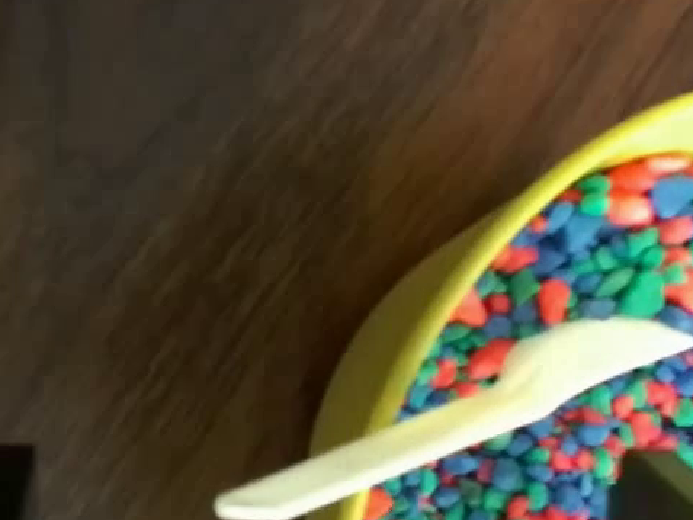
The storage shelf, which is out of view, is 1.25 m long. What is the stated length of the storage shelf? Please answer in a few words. 1.25 m
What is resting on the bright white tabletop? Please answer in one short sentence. The tabletop is dark brown rather than white, and a container of small coloured pieces rests on it.
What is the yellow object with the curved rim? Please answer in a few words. A yellow bowl
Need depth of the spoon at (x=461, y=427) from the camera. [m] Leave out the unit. 0.174
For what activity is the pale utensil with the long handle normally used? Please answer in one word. Eating
